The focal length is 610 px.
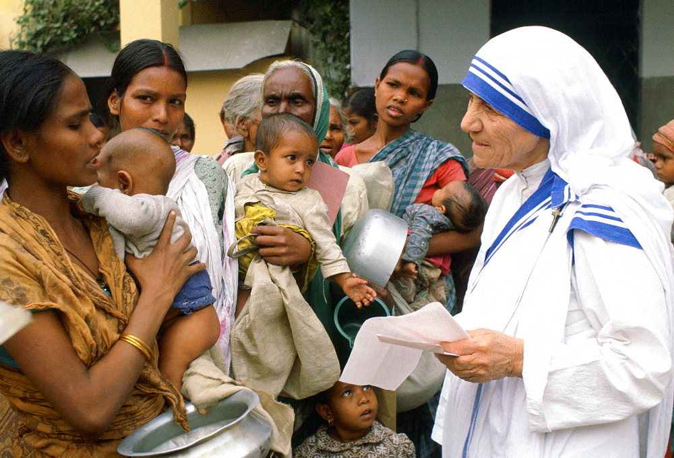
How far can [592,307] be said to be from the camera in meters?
1.75

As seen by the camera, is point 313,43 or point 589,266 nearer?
point 589,266

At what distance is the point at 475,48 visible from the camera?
5.95 m

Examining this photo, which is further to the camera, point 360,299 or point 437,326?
point 360,299

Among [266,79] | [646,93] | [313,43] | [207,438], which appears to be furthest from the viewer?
[313,43]

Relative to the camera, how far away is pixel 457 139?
613 centimetres

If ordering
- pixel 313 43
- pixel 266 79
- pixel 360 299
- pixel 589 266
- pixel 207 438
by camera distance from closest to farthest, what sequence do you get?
pixel 207 438
pixel 589 266
pixel 360 299
pixel 266 79
pixel 313 43

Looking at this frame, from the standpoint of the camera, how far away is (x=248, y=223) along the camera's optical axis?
8.18ft

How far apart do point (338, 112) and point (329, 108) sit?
1548 mm

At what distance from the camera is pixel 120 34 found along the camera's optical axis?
23.7 feet

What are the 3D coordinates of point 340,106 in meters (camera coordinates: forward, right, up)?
(4.84, 0.03, 0.97)

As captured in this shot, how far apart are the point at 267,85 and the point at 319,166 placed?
21.8 inches

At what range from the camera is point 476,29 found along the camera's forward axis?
5.93 meters

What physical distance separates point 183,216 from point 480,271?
3.74 feet

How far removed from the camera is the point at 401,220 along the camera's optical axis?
2801mm

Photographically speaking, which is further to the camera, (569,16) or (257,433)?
(569,16)

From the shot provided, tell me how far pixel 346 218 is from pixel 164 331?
4.09 feet

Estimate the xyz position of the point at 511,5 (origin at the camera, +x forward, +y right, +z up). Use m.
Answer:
(6.38, 1.82, 2.34)

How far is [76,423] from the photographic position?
5.06ft

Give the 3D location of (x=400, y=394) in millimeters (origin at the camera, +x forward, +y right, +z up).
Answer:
(2922, 302, -794)

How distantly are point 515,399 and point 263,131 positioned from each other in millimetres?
1525

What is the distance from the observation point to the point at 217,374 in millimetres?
1846

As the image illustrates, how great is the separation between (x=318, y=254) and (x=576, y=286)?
111cm
